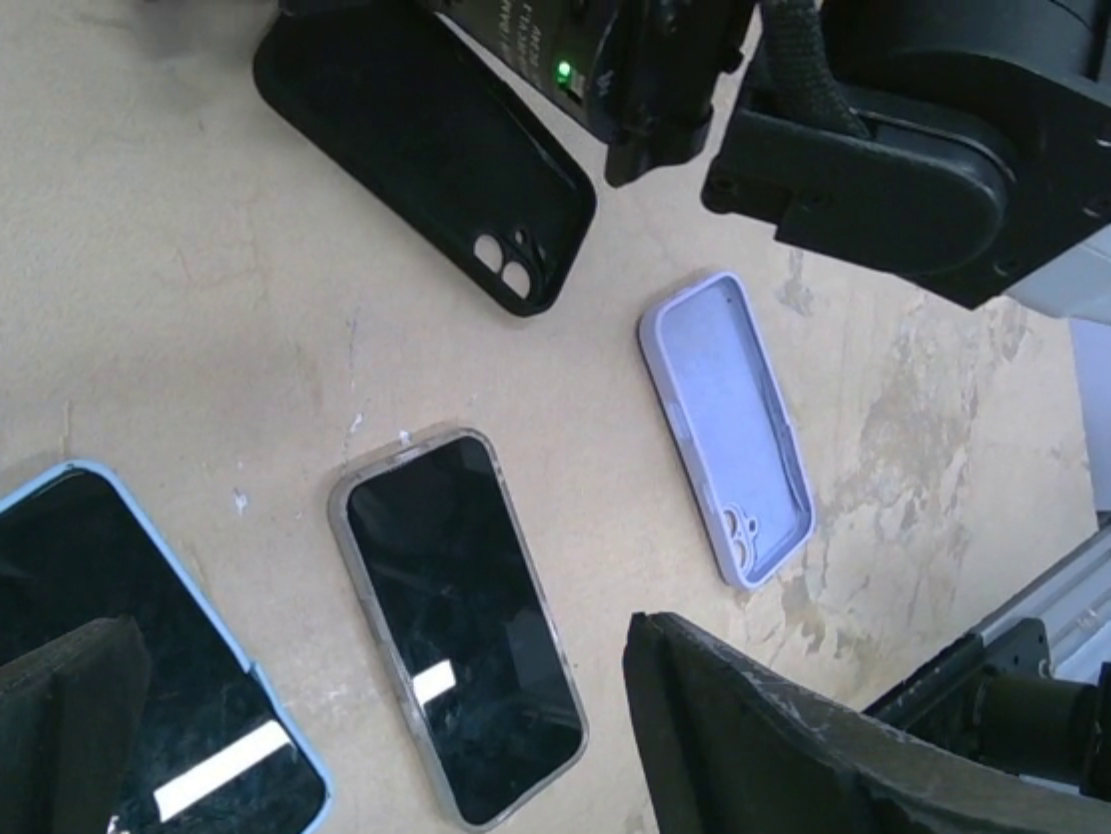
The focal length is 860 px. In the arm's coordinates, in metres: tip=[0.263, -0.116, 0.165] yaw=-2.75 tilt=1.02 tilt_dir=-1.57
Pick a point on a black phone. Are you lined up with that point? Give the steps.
Black phone: at (422, 515)
Where the gripper would land, going straight down: (162, 595)
Gap right in the image ≈ 0.098 m
Gap up in the image ≈ 0.028 m
Image right, in the arm's axes = (cos(yaw), sin(yaw)) = (cos(-2.75), sin(-2.75)) = (-0.924, -0.382)
Image up, in the arm's axes = (-sin(yaw), cos(yaw)) = (0.382, -0.924)
Move = gap right × image right + gap up × image up = 0.098 × (-0.924, -0.382) + 0.028 × (0.382, -0.924) = (-0.080, -0.063) m
Target = tip + move = (0.263, -0.116) + (-0.080, -0.063) = (0.183, -0.179) m
Length of the move = √((-0.080)² + (-0.063)²) = 0.102 m
Lined up (within 0.02 m)? 0.102 ≥ 0.02, so no
